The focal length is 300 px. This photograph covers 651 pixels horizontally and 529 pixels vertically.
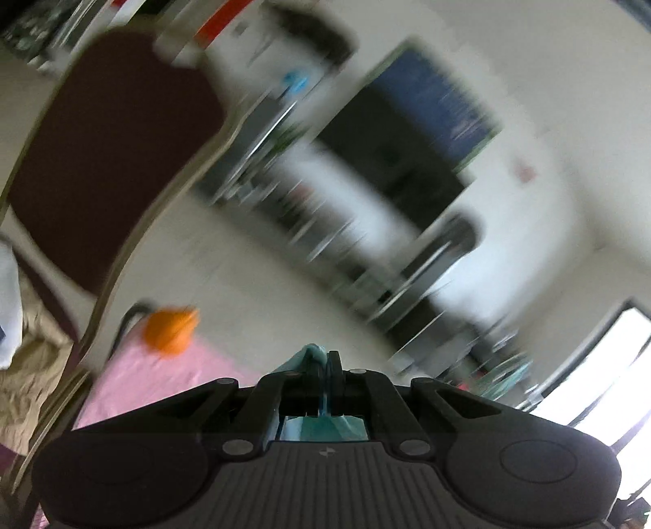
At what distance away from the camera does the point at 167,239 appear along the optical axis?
1.465m

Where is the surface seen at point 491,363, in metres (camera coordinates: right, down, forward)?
(1.533, 0.722, 2.482)

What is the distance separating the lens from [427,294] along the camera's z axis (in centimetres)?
254.5

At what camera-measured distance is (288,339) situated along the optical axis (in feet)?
5.333

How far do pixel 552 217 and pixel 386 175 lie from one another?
5.974 feet

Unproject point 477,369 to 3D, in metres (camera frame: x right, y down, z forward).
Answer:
(1.388, 0.766, 2.505)

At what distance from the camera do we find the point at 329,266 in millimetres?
2433

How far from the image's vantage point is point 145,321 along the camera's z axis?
1.627 ft

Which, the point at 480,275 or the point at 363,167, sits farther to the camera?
the point at 480,275

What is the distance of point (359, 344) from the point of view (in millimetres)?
2217

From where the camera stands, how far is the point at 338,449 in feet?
0.195

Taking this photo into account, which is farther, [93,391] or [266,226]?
[266,226]

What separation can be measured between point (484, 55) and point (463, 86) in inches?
17.10

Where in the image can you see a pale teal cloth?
(317, 353)

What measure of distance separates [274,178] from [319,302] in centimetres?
100.1

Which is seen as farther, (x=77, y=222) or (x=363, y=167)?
(x=363, y=167)

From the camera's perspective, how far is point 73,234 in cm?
36.2

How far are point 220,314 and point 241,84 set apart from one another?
1762 mm
